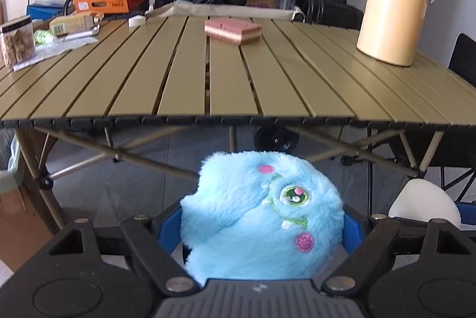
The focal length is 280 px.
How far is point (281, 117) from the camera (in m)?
0.310
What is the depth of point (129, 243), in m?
0.076
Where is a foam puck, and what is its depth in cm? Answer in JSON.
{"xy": [425, 199], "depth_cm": 17.9}
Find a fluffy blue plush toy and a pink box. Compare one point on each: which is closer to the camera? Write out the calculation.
Fluffy blue plush toy: pixel (263, 218), depth ≈ 11.4 cm
Pink box: pixel (232, 30), depth ≈ 50.2 cm
Depths: 11.4 < 50.2
Answer: fluffy blue plush toy
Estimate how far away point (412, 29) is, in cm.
49.9
